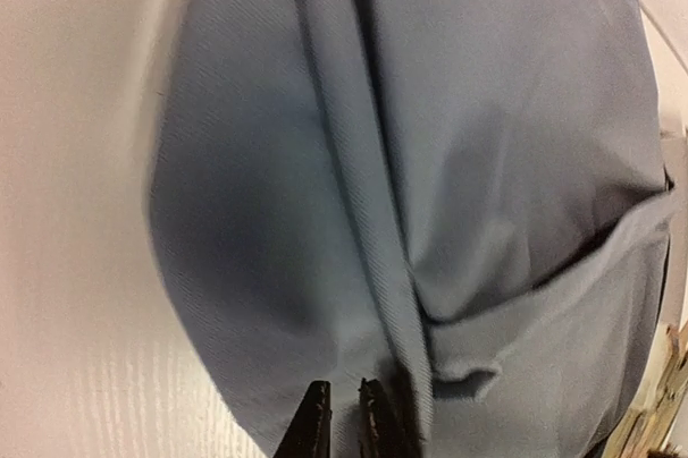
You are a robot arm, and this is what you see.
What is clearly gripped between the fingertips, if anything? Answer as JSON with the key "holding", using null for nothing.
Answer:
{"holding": null}
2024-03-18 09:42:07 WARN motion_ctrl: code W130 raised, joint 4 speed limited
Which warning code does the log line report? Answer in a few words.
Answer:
Code W130
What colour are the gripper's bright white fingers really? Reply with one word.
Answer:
Black
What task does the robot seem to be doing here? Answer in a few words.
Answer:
Handling a grey fabric item
Lining up with the spot seen at (451, 159) — what's the left/right and up/down move for the gripper? Report lengths in mm.
Answer:
right 45 mm, then up 29 mm
